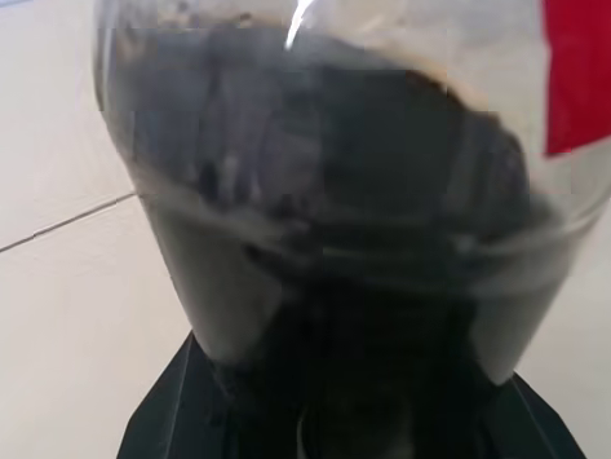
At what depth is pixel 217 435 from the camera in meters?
0.06

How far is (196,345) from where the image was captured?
0.07 m

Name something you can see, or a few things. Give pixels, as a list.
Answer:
- bottle (384, 206)

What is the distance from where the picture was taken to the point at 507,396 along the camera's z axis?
7.2cm

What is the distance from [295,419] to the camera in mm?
63

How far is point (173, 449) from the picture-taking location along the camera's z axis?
0.191 feet

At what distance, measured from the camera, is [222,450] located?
0.06 meters

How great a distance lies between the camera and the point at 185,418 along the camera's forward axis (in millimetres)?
62

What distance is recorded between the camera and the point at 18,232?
23.5 centimetres
